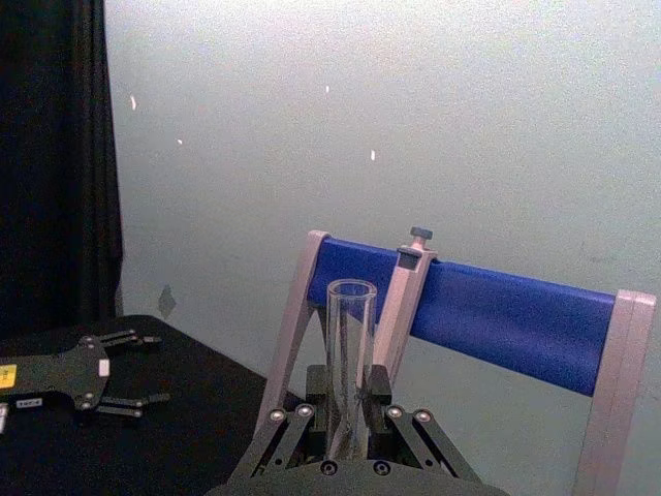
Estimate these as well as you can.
closer one (the spot at <238, 66>, the spot at <182, 217>) - the spot at <238, 66>
distance camera to the spot at <525, 479> - 417 millimetres
the spot at <595, 153> distance to camera - 352 millimetres
the spot at <171, 212> vs the spot at <328, 199> depth delta - 251 millimetres
the spot at <348, 276> camera depth - 398 millimetres
estimated 3D distance, the spot at <525, 479> to the spot at <238, 66> - 670 millimetres
the spot at <595, 153>–the spot at <348, 276> distance - 244 millimetres
